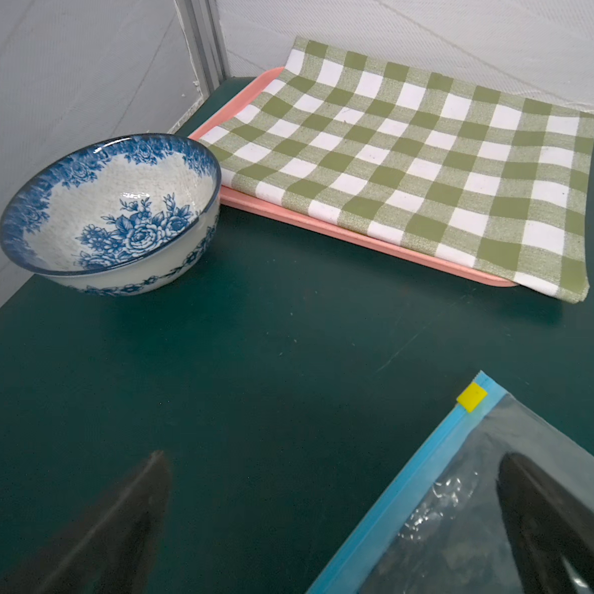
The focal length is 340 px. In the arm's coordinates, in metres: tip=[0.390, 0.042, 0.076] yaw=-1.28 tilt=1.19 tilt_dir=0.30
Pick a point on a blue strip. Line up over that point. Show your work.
Blue strip: at (352, 563)
Going straight down, the gripper lands at: (338, 516)
Error right in the image: about 0.006 m
Error up in the image: about -0.015 m
Image right, in the arm's axes = (cos(yaw), sin(yaw)) = (cos(-1.28), sin(-1.28)) = (0.287, -0.958)
Image up, in the arm's axes = (-sin(yaw), cos(yaw)) = (0.958, 0.287)
Move = error right * image right + error up * image up = 0.006 * (0.287, -0.958) + (-0.015) * (0.958, 0.287) = (-0.013, -0.010) m
Target = tip + move = (0.390, 0.042) + (-0.013, -0.010) = (0.377, 0.032) m
Length of the move = sqrt((-0.013)^2 + (-0.010)^2) = 0.016 m
Already lined up (within 0.02 m)? 0.016 < 0.02, so yes
